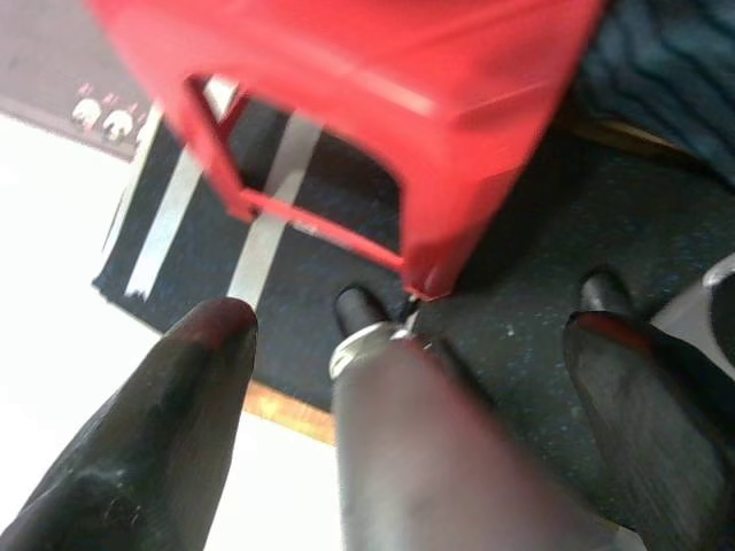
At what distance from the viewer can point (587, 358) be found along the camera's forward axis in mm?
90

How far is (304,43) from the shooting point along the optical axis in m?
0.214

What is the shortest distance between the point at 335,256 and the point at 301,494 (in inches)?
13.69

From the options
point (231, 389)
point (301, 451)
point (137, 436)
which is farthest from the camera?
point (301, 451)

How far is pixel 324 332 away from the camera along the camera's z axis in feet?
2.111

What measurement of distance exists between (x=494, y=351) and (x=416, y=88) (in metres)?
0.488

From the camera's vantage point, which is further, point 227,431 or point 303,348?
point 303,348

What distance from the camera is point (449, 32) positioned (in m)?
0.203

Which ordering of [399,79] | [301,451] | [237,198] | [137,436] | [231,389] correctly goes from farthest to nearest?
[301,451]
[237,198]
[399,79]
[231,389]
[137,436]

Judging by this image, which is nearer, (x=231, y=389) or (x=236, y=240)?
(x=231, y=389)

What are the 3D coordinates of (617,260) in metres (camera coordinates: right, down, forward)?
(0.337, -0.027, 0.611)

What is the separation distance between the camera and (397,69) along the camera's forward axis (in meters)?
0.206

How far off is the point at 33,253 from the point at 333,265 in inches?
21.47

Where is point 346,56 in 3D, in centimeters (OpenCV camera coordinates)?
(-1.0, -10.3, 21.0)

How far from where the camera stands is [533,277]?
2.033 ft

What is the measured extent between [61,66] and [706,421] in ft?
3.116

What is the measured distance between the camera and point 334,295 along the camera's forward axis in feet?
2.094

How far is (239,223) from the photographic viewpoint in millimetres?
641

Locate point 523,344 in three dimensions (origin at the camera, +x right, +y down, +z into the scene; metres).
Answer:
(0.214, 0.090, 0.627)

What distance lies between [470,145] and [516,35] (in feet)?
0.171

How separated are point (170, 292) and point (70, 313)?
0.841ft

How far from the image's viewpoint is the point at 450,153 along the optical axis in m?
0.220

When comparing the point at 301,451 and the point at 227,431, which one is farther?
the point at 301,451
